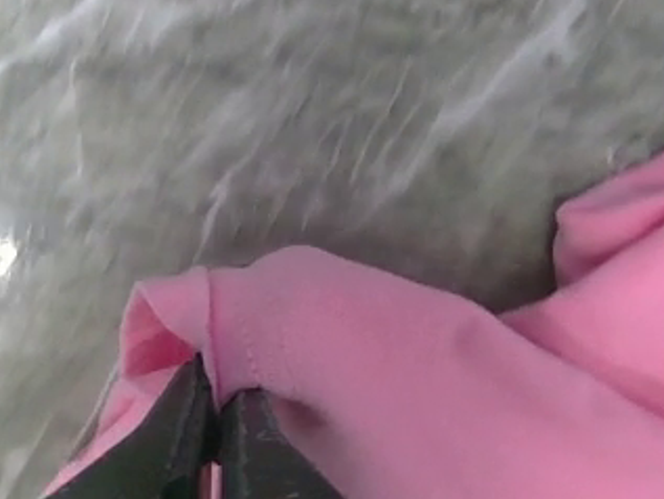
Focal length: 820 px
> Compared to point (319, 357), how much farther from the lens is point (250, 256)?
5.1 centimeters
> How much distance separates the camera from point (329, 45)?
20.5 centimeters
> Depth estimate for the pink t-shirt at (533, 430), please.
20.1 centimeters
> What's the distance to point (153, 57) from the camera position?
19.7 centimeters
> Tell me how far into the scene point (281, 177) sits, measured from the camera.
21.3 centimeters
> What's the z-distance of point (493, 456) from the camera?
19.3 centimeters
